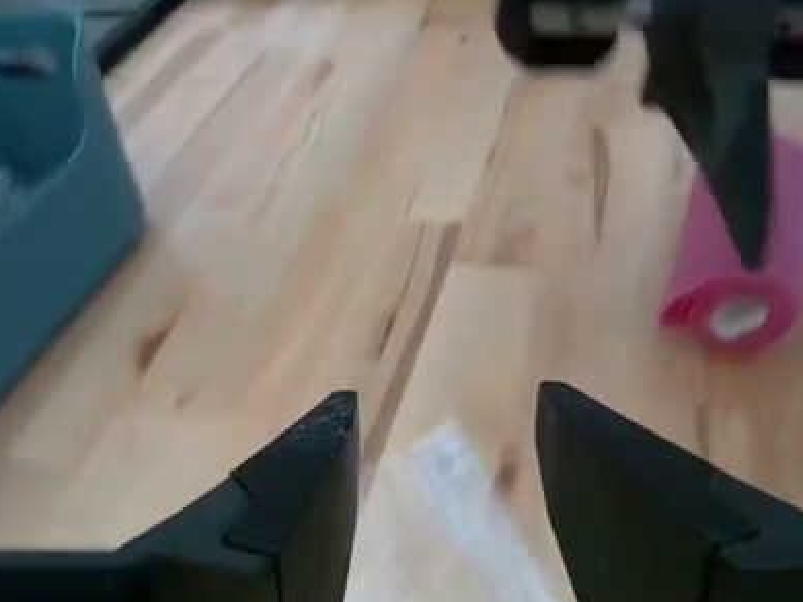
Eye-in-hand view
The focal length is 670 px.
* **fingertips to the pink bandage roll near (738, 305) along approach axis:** 15.4 centimeters
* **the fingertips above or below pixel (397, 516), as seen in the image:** above
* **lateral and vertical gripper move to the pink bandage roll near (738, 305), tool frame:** right 13.1 centimeters / down 3.4 centimeters
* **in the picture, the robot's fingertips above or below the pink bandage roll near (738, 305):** below
